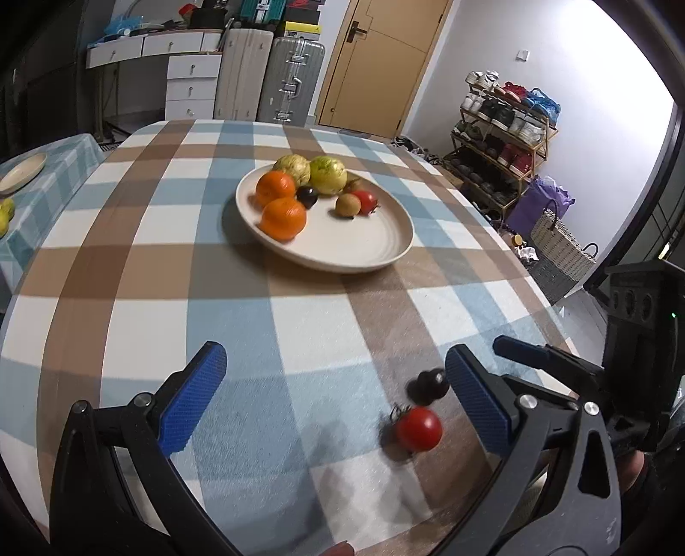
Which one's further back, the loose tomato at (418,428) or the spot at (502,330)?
spot at (502,330)

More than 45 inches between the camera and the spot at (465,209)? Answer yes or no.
No

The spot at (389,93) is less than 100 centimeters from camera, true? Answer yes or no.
No

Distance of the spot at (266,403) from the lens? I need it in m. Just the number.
0.17

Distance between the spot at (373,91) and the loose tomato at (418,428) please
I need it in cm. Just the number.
298

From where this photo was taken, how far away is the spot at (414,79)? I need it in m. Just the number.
2.27

